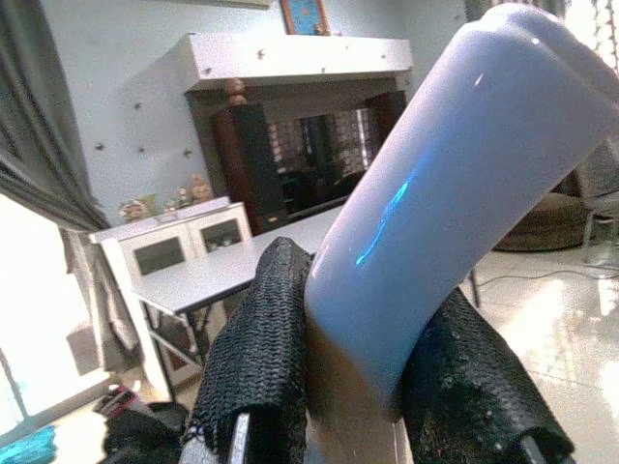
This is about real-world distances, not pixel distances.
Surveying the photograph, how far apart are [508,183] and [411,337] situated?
1.15 inches

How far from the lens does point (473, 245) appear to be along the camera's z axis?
6.3 cm

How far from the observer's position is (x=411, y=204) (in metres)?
0.06

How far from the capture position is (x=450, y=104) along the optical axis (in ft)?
0.20

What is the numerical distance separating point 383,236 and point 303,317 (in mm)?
22

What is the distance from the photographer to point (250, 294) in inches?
3.09

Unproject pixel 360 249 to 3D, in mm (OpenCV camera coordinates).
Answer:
(9, 4, 66)

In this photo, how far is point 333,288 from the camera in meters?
0.07

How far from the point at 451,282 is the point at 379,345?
0.052 feet

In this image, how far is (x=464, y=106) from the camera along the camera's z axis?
0.06m

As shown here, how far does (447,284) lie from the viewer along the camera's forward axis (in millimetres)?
64

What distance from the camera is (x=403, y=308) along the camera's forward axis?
64mm

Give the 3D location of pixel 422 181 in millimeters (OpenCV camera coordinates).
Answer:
(18, -7, 62)

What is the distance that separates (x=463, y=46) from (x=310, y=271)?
4.7 centimetres

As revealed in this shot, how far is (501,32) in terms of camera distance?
6.0 cm

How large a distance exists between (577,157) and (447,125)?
2.3cm

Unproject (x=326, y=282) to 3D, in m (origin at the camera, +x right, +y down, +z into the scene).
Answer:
(0.003, 0.010, 0.069)
